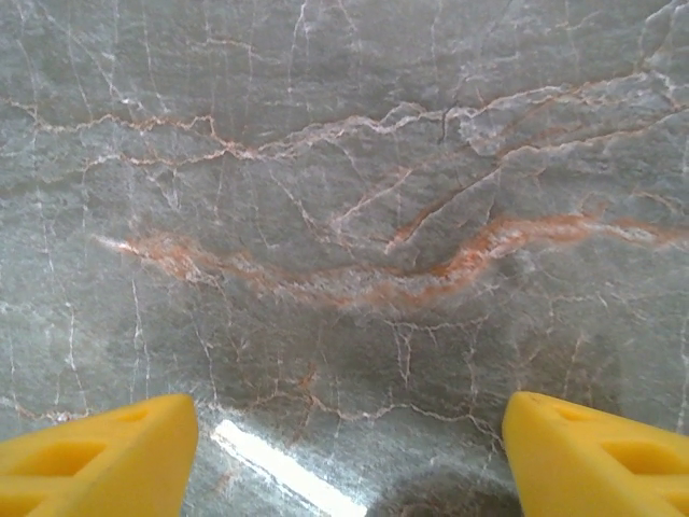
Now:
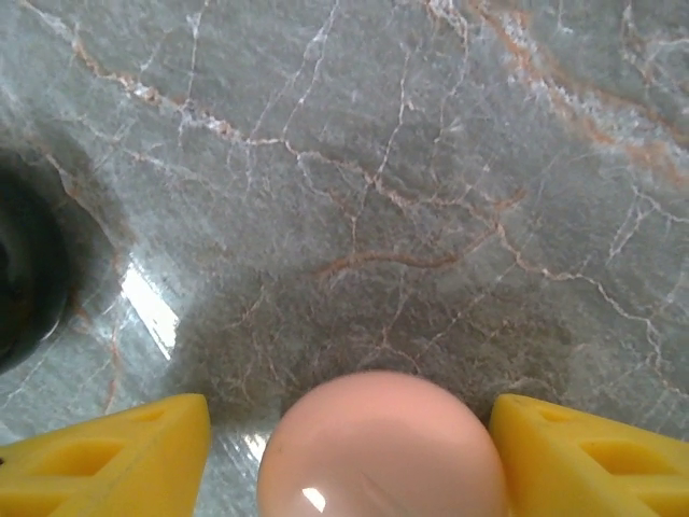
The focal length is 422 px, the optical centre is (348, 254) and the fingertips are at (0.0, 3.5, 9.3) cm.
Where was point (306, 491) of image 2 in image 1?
out of view
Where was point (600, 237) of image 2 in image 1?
[386, 370]
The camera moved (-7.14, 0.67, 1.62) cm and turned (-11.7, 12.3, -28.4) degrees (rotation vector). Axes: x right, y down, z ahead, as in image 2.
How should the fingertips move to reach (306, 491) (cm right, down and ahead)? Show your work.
Match in image 1: out of view, so can't triangulate
Depth ~ 7.7 cm
Right of the camera = (x - centre x) * depth / focal length = (306 - 348) * 7.7 / 422 = -0.8 cm
Down from the camera = (y - centre y) * depth / focal length = (491 - 254) * 7.7 / 422 = 4.3 cm
From the fingertips = (right, down, depth) - fingertips = (-0.8, 4.3, 7.7) - (0.0, 3.5, 9.3) = (-0.8, 0.8, -1.6) cm
Is that point where the fingertips would close? yes
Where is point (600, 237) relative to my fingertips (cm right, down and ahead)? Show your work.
Match in image 1: (386, 370)
Lens distortion: small
With the camera's turn undone = (386, 370) rotated by (11.7, -12.3, 28.4) degrees = (261, 267)
Shift in x = 261 - 600 = -339 px
Pixels from centre = 261 - 348 = -87 px
Depth = (focal length * move right - pixels from centre * move ahead) / shift = (422 * (-7.14) - (-87) * 1.62) / (-339) = (-3013.08 - (-140.94)) / (-339) = -2872.14 / (-339) = 8.5 cm
Right of the camera = (x - centre x) * depth / focal length = (600 - 348) * 8.5 / 422 = 5.1 cm
Down from the camera = (y - centre y) * depth / focal length = (237 - 254) * 8.5 / 422 = -0.3 cm
From the fingertips = (right, down, depth) - fingertips = (5.1, -0.3, 8.5) - (0.0, 3.5, 9.3) = (5.1, -3.8, -0.8) cm
Is that point where the fingertips would close? no
